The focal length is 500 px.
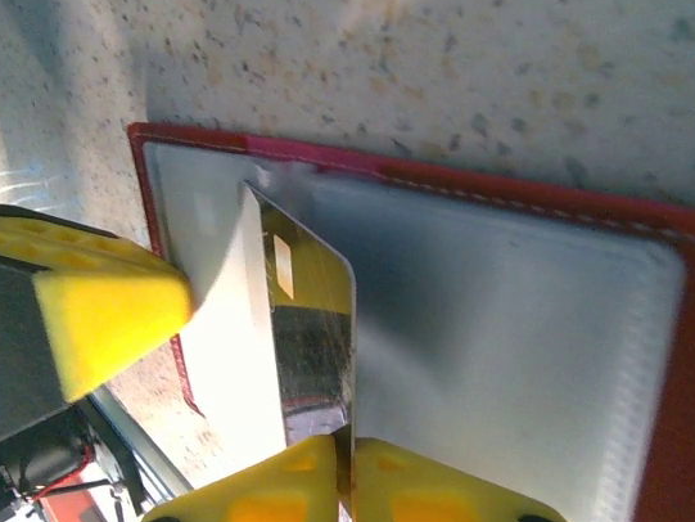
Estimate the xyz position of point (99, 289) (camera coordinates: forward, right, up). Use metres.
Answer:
(0.125, -0.062, -0.007)

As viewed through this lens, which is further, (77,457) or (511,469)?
(77,457)

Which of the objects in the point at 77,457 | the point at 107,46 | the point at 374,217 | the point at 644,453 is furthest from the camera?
the point at 77,457

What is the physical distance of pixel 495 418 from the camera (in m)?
0.084

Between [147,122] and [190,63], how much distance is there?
0.035m

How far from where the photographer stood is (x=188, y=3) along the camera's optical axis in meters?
0.114

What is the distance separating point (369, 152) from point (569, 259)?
39 millimetres

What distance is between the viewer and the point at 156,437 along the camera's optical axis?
10.85 inches

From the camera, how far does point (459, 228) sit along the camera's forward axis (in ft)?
0.262

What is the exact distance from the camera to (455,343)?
0.086 meters

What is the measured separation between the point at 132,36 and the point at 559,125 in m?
0.121

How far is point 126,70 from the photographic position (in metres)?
0.148

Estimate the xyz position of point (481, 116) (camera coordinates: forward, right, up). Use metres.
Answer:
(0.072, 0.019, 0.020)

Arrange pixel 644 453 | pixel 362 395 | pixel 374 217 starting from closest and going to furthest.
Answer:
1. pixel 644 453
2. pixel 374 217
3. pixel 362 395

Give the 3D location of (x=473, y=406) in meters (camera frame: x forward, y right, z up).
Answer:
(0.088, 0.022, -0.026)

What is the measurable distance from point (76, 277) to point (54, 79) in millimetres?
117

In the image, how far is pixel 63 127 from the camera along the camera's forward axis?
0.209m

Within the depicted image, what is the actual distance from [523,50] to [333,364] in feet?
0.201

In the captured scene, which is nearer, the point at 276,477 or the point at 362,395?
the point at 276,477

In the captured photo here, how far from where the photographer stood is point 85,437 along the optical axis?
1.302 feet

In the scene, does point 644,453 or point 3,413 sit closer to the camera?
point 644,453

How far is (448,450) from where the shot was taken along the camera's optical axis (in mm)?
96

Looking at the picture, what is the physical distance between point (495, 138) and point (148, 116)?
0.370ft
